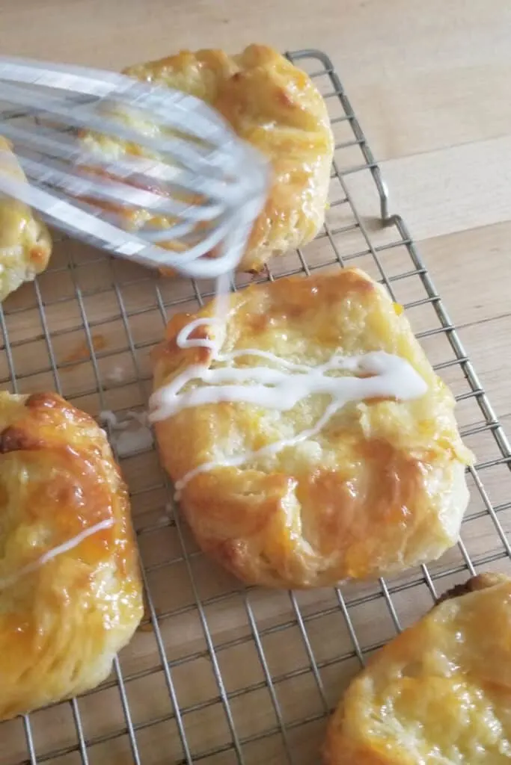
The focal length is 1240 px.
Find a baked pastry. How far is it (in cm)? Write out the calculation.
Position in the image: (321, 471)
Edge pixels: (206, 306), (415, 563)
Span in pixels = √((415 - 206)² + (563 - 306)²) = 331 px
Physical span ≈ 10.5 cm
Depth = focal length · physical span / span in pixels = 1240 · 10.5 / 331 = 39.3 cm
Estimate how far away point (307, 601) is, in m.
0.400
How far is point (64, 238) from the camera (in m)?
0.458
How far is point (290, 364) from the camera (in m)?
0.412
